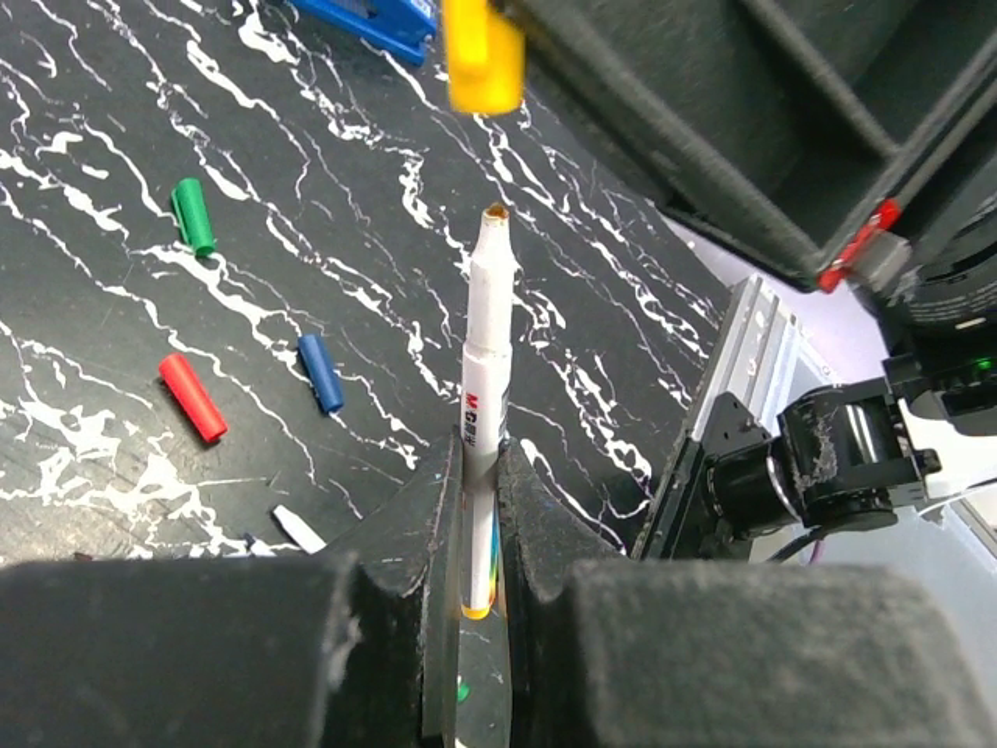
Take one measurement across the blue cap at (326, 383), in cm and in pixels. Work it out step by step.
Physical size ~ 4.3 cm
Endpoints: (307, 335), (337, 411)
Size in the image = sqrt((337 - 307)**2 + (411 - 335)**2) = 82 px
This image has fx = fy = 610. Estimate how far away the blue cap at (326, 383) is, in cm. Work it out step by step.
Depth = focal length * physical size / size in the image = 610 * 4.3 / 82 = 32.0 cm
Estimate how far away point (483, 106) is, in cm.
8.6
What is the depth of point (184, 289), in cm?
30.6
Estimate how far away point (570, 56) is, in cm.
8.2
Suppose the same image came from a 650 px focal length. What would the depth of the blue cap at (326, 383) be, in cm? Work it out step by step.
Depth = focal length * physical size / size in the image = 650 * 4.3 / 82 = 34.1 cm
